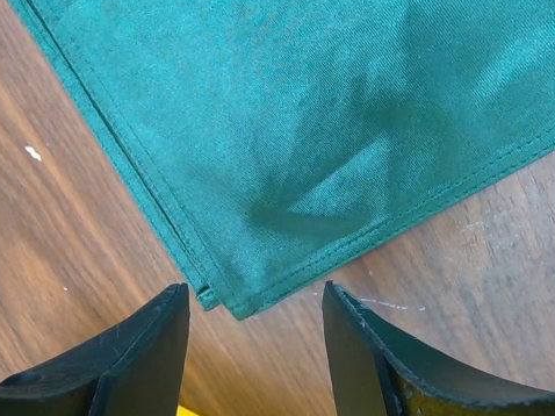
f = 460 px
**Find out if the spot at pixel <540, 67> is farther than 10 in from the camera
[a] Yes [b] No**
b

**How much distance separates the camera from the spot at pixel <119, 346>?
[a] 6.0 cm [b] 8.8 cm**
b

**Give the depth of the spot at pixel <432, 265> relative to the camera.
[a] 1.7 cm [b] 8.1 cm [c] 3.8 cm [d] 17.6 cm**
d

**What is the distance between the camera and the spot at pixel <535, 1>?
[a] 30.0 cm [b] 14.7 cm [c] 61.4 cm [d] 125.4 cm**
b

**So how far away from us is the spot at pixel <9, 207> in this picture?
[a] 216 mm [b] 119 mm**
a

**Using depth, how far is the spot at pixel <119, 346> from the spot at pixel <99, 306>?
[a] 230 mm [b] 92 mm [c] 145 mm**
c

